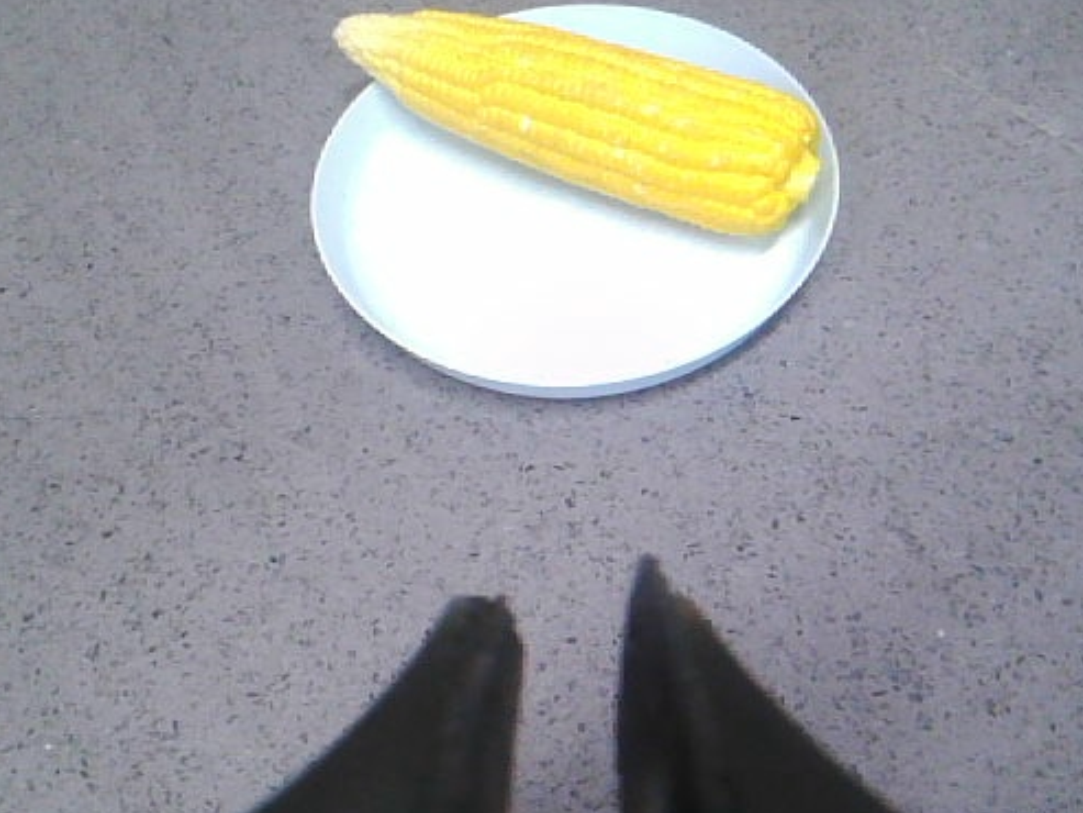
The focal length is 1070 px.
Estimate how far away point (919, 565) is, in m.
0.308
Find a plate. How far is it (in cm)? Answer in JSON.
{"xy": [523, 282], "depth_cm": 37.1}
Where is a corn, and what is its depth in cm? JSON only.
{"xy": [706, 146], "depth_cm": 34.7}
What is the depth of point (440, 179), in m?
0.400
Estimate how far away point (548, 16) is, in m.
0.428
